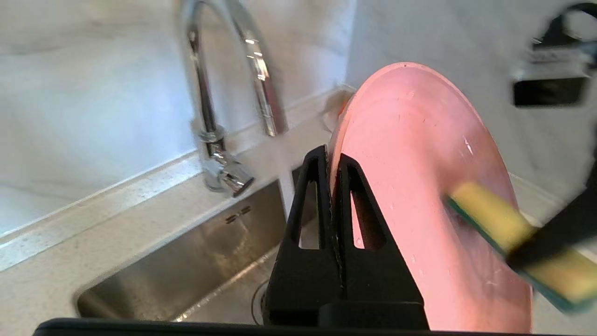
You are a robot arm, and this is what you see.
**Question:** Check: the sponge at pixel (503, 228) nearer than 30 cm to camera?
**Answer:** yes

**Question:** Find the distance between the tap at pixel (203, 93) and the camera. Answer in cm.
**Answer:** 40.0 cm

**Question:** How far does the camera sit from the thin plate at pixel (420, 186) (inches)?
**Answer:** 7.7 in

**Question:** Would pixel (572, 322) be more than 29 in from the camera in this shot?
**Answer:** no

